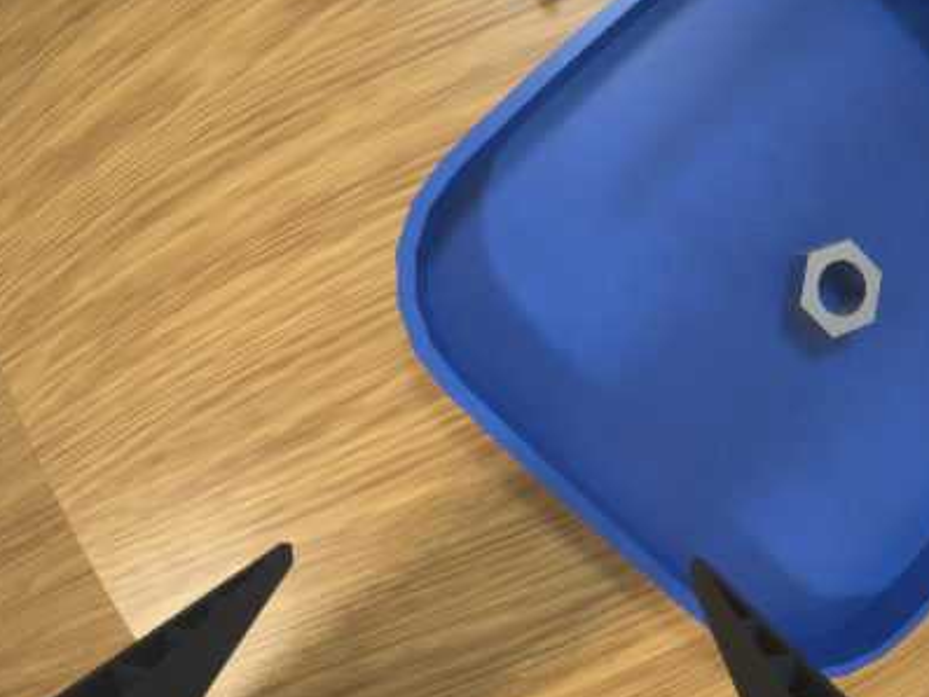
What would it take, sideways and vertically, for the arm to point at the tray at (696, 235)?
2.7 in right and 2.9 in up in the gripper's own frame.
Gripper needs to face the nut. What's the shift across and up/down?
5.2 in right and 2.1 in up, roughly.
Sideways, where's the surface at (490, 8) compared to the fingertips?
Looks like 0.3 in left.
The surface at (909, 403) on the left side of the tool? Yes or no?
No
